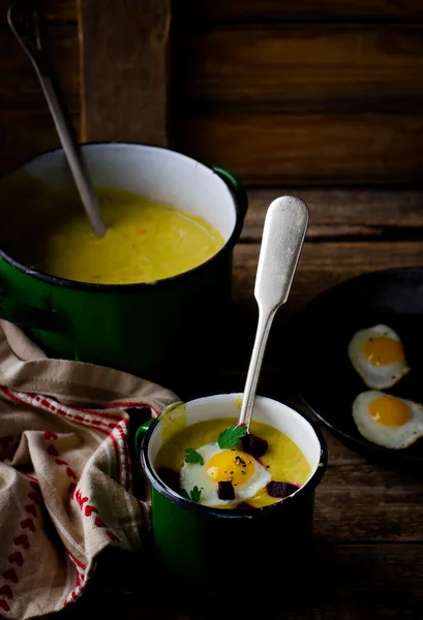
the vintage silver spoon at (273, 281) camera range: 78.7 centimetres
